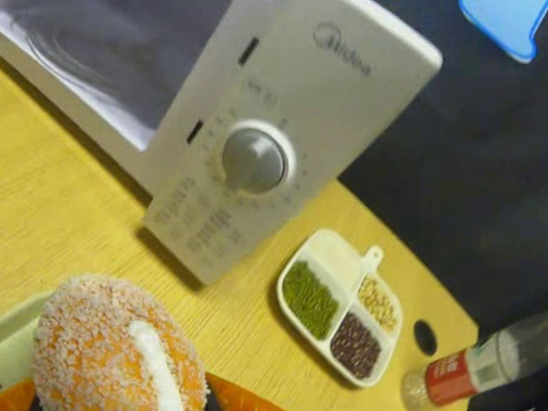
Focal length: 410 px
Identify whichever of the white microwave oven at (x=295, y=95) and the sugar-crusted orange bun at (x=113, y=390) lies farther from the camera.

the white microwave oven

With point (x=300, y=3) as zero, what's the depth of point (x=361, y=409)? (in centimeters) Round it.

~16 cm

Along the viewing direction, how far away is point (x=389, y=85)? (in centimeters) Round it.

~19 cm

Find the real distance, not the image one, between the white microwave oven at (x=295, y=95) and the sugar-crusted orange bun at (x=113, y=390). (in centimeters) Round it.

~17 cm

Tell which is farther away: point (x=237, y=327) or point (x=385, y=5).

point (x=385, y=5)

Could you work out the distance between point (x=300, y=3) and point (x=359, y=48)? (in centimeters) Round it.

~4 cm

